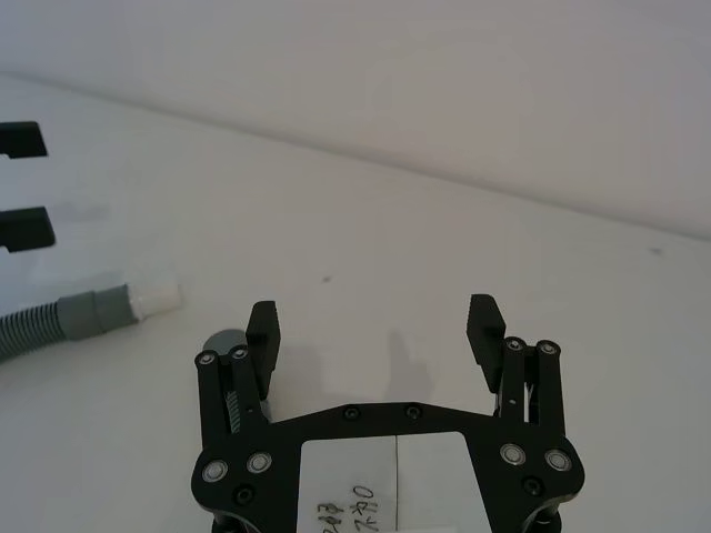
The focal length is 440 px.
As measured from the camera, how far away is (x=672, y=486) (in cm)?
22.7

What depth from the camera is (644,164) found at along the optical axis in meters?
0.356

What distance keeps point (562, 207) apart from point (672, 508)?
25.6 cm

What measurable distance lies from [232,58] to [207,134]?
8.0 centimetres

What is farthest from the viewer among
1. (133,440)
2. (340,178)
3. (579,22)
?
(340,178)

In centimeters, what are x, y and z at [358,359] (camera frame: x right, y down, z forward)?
(0.0, 5.7, 26.7)

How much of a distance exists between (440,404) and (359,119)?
0.269 m

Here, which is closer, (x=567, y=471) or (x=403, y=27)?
(x=567, y=471)

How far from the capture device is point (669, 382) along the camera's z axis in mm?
273

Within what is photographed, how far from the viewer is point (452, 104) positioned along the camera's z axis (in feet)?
1.219

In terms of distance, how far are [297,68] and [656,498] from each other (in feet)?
1.315

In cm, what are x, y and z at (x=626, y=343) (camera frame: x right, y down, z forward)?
(18.1, 5.2, 29.2)

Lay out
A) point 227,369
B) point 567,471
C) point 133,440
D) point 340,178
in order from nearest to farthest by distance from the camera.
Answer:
point 567,471 → point 227,369 → point 133,440 → point 340,178

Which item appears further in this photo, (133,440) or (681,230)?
(681,230)

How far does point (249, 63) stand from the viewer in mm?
402

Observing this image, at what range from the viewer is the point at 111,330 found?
0.850 feet

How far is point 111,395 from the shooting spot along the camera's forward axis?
239mm

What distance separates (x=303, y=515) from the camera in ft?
0.302

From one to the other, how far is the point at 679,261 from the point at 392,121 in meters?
0.270

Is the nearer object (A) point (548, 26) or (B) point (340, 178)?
(A) point (548, 26)

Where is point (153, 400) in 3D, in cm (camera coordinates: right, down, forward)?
(-11.2, 7.4, 23.9)

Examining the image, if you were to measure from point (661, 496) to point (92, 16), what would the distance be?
1.900 ft

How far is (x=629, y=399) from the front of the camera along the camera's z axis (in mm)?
262
